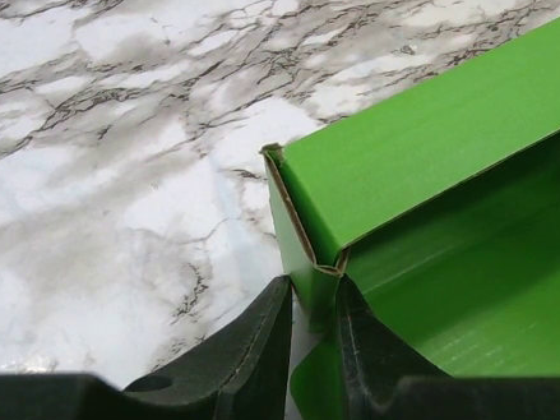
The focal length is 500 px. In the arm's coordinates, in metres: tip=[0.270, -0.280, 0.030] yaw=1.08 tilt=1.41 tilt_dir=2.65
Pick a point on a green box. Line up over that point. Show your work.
Green box: at (549, 266)
Spot straight below the gripper: (313, 291)
Offset right in the picture: about 0.078 m
Offset up in the picture: about 0.013 m
Picture right, in the arm's axes = (cos(yaw), sin(yaw)) = (cos(1.08), sin(1.08)) = (0.471, 0.882)
Picture up, in the arm's axes = (-sin(yaw), cos(yaw)) = (-0.882, 0.471)
Move = offset right * picture right + offset up * picture up = 0.078 * (0.471, 0.882) + 0.013 * (-0.882, 0.471) = (0.025, 0.075) m
Goal = tip + move = (0.270, -0.280) + (0.025, 0.075) = (0.295, -0.205) m
Length of the move = sqrt(0.025^2 + 0.075^2) = 0.079 m
Lined up before moving (within 0.02 m)? 0.079 >= 0.02, so no
